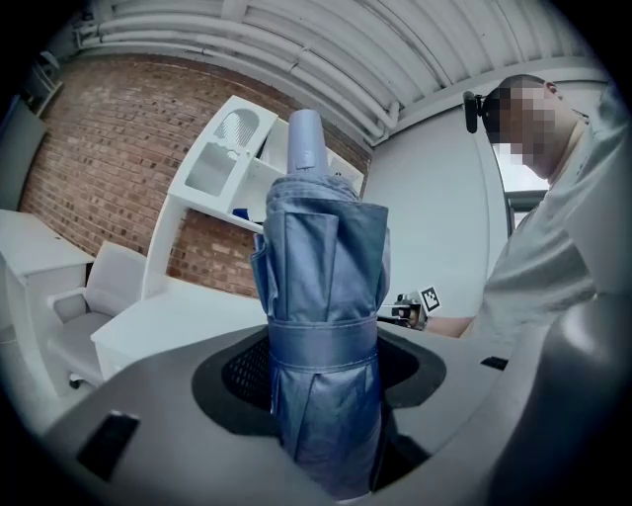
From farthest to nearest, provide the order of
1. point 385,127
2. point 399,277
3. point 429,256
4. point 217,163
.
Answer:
point 385,127, point 399,277, point 429,256, point 217,163

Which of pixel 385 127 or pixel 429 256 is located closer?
pixel 429 256

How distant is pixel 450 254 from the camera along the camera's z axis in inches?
27.81

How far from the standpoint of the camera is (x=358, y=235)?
0.08 metres

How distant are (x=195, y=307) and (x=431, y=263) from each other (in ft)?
4.50

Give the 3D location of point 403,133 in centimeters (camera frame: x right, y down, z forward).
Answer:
(90.9, -121.7, 118.7)

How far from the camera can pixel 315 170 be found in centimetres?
9.9

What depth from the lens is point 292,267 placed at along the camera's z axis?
75 mm

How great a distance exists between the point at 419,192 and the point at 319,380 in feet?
4.26

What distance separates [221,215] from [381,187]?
1321 mm

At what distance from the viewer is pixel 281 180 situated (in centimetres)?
8.6

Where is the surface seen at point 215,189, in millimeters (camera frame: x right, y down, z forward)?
(-448, -274, 567)

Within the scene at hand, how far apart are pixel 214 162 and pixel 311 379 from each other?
0.82 metres

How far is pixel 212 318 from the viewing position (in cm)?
61.5

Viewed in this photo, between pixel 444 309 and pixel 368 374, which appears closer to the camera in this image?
pixel 368 374

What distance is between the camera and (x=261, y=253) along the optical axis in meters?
0.08

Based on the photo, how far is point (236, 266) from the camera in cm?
90.5

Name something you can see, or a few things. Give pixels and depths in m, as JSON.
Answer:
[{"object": "pale handle", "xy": [304, 144], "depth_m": 0.101}, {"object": "folded umbrella", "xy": [325, 288], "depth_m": 0.074}]
